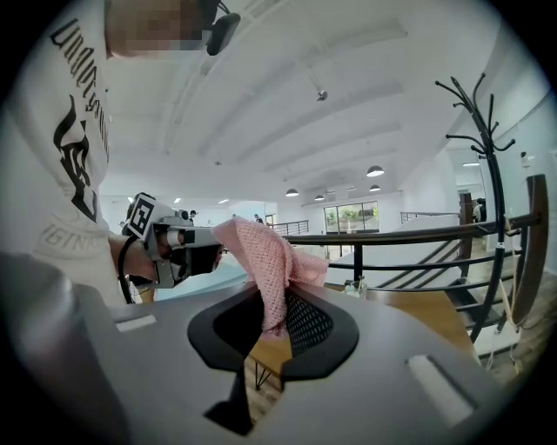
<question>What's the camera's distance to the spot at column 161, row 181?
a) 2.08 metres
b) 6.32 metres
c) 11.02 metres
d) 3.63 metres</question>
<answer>d</answer>
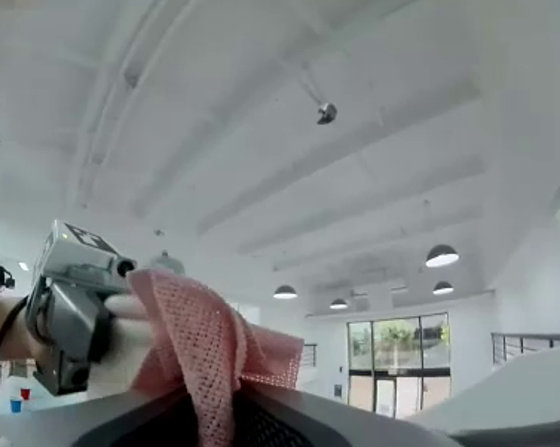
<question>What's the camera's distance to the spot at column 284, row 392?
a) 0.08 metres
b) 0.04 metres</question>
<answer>a</answer>
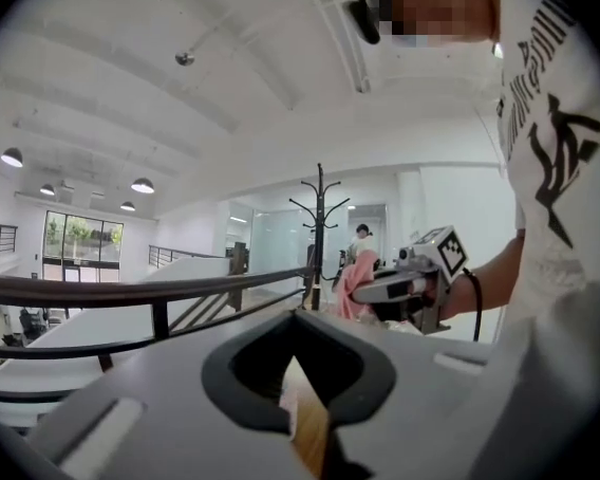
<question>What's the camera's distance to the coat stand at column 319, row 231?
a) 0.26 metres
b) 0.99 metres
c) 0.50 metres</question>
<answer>b</answer>
